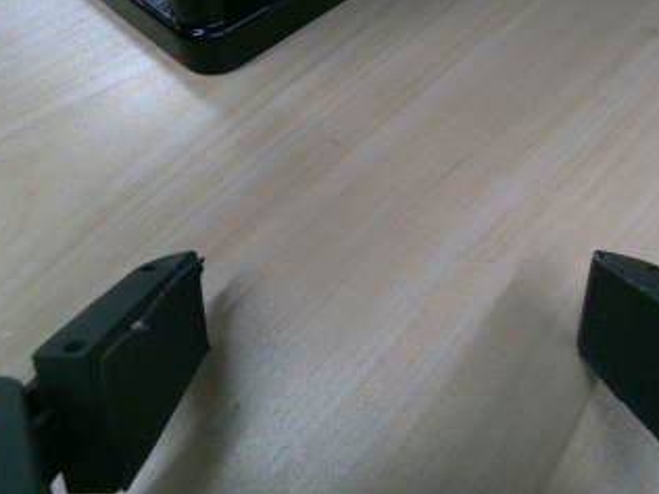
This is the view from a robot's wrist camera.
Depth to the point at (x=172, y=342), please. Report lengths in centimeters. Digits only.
8
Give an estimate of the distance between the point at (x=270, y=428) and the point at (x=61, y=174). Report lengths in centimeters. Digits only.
9
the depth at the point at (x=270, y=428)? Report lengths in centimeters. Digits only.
9
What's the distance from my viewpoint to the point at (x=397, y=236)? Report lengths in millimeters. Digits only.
115
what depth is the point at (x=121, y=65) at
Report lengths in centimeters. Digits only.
15
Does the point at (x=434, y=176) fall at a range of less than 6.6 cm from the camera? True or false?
False.
